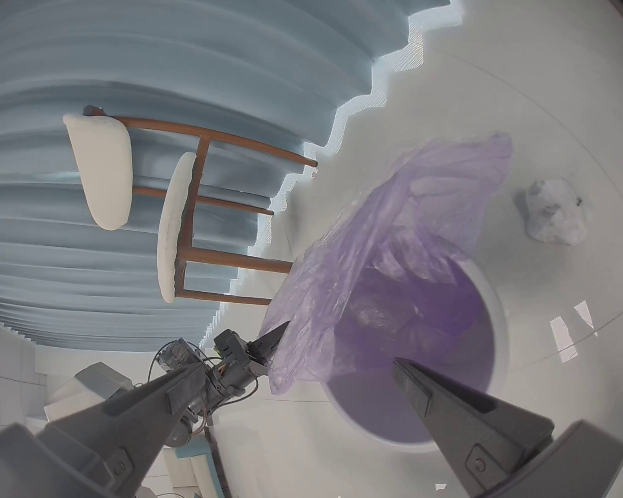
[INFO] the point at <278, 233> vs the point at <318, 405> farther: The point at <278, 233>.
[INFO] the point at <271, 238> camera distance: 959 mm.
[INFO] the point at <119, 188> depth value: 509 mm.
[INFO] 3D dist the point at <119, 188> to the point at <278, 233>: 646 mm.
